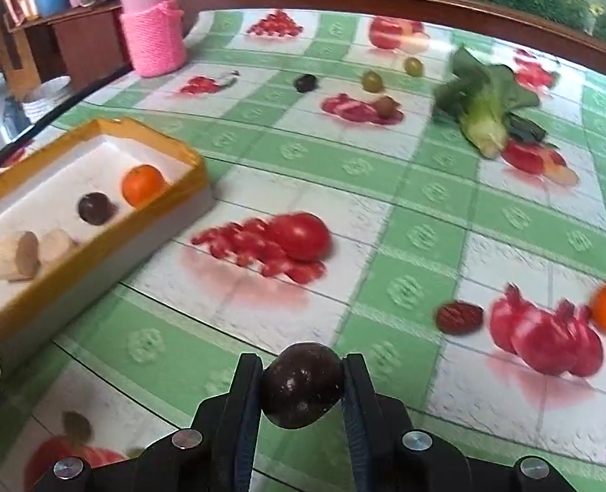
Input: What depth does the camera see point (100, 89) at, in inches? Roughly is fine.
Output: 18 inches
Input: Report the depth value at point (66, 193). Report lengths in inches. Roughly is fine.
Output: 12 inches
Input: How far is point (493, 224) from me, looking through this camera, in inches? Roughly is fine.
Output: 11 inches
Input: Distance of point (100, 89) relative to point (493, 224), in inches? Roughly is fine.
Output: 20 inches
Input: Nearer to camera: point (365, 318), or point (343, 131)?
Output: point (365, 318)
